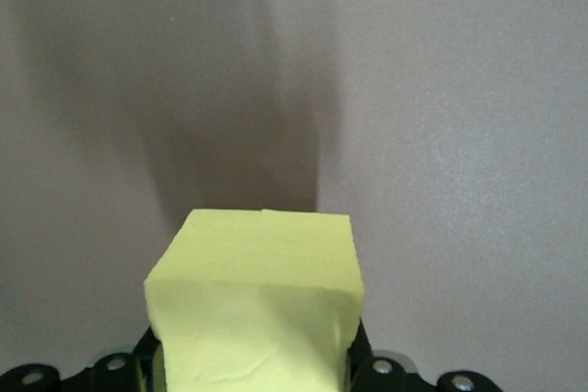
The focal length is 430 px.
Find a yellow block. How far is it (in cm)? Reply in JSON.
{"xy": [254, 294], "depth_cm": 12.3}
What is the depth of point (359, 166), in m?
0.207
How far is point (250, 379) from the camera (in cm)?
12.8
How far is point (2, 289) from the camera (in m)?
0.259
